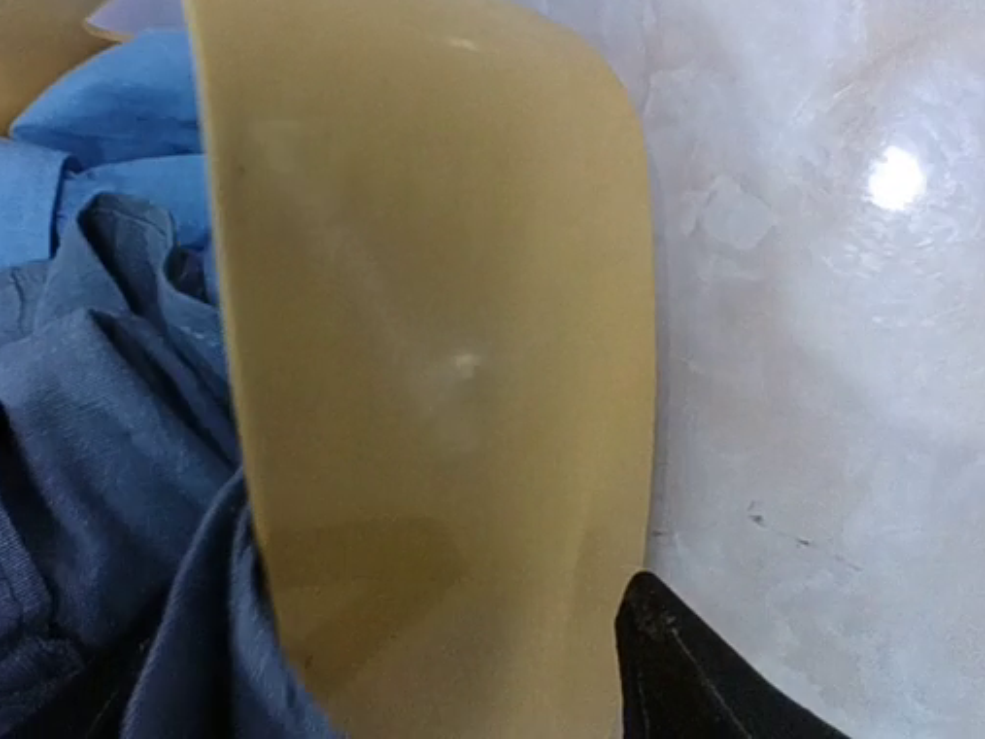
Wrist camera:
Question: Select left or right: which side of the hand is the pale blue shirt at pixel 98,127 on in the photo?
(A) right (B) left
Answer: B

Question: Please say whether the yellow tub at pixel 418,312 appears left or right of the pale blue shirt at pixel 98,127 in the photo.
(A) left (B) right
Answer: B

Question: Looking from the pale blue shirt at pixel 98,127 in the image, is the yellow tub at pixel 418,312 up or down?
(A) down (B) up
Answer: A

